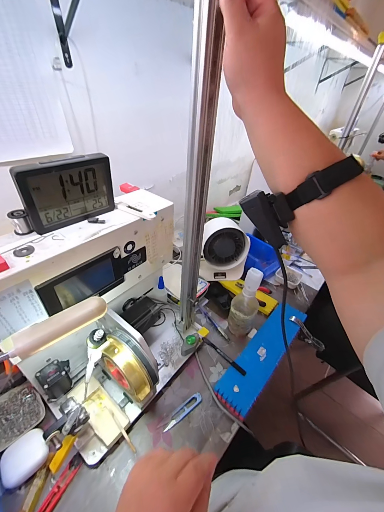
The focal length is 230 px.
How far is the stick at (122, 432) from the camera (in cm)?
42.3
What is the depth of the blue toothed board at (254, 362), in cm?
58.0
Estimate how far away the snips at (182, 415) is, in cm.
47.7
